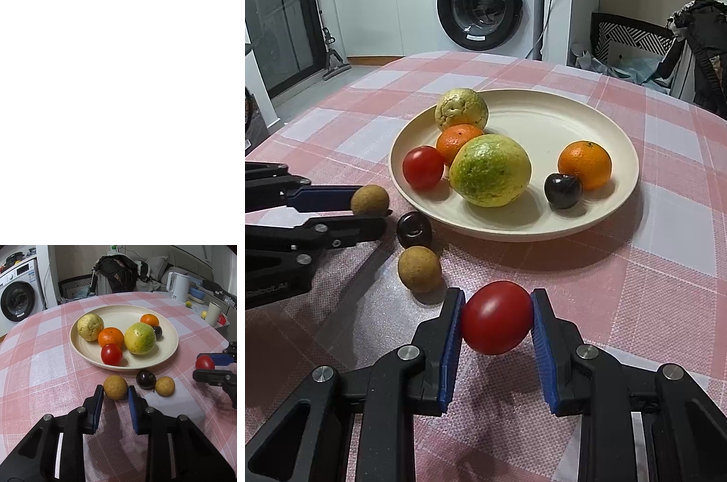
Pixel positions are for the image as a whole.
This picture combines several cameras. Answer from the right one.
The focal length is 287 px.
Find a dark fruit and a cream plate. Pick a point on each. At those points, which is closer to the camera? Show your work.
Dark fruit: at (414, 229), depth ~ 16.4 cm
Cream plate: at (553, 116), depth ~ 26.9 cm
Depths: 16.4 < 26.9
Closer to the camera: dark fruit
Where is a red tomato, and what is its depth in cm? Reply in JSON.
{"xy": [497, 318], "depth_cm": 10.1}
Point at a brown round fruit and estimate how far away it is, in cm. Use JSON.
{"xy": [370, 200], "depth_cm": 16.5}
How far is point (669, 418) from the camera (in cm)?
4.8
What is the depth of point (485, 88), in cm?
33.2
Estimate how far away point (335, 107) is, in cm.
33.2
